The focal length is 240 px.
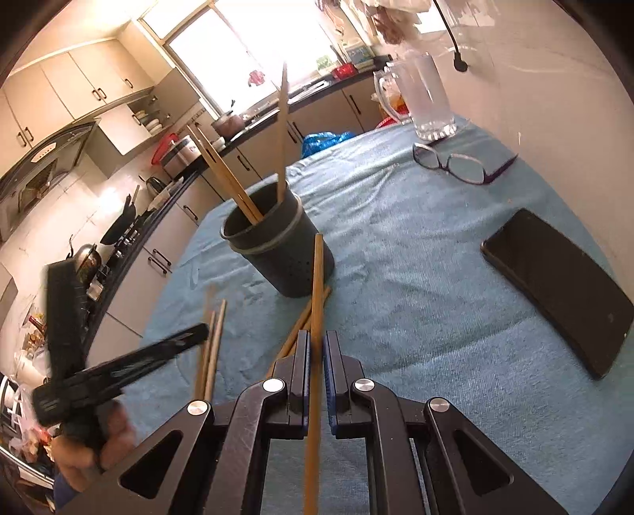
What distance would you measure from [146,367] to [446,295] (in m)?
0.227

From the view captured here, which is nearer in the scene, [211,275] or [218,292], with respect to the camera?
[218,292]

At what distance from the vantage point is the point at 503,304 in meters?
0.143

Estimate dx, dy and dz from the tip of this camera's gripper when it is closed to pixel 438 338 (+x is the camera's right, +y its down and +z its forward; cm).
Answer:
(9.3, 1.2, 3.0)

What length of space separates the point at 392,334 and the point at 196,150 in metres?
1.771

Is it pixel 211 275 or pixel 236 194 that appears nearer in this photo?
pixel 236 194

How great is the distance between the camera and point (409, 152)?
0.333 meters

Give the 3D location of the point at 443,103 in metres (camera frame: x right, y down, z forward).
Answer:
(0.216, -0.281, 0.285)

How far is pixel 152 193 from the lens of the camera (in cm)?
155.1

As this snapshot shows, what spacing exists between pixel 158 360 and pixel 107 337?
3.182 ft

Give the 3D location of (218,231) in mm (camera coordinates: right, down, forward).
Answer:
(-211, -94, 513)

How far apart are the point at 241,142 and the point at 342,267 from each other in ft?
4.678

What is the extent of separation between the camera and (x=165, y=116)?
1.524m

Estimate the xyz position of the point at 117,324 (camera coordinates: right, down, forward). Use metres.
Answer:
(-0.838, 0.216, 0.776)

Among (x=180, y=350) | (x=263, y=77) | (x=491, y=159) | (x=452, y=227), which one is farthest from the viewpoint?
(x=263, y=77)

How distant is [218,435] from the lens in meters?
0.059

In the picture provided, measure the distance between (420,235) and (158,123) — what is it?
2.368 meters

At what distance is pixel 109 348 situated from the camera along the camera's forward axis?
708mm

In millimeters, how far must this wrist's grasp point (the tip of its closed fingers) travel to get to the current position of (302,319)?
103

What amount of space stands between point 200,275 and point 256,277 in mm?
166

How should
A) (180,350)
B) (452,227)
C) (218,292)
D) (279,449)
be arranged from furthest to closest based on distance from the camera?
1. (218,292)
2. (452,227)
3. (180,350)
4. (279,449)

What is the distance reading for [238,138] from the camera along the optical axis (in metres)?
1.304

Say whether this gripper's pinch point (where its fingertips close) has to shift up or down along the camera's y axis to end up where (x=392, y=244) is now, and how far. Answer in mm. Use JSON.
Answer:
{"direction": "up", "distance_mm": 67}

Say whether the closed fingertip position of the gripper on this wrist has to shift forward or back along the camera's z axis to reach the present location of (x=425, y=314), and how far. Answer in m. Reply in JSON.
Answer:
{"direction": "forward", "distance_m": 0.047}

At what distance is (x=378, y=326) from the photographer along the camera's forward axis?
19.3cm

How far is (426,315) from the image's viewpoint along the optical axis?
0.576ft

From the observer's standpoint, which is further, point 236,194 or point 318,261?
point 236,194
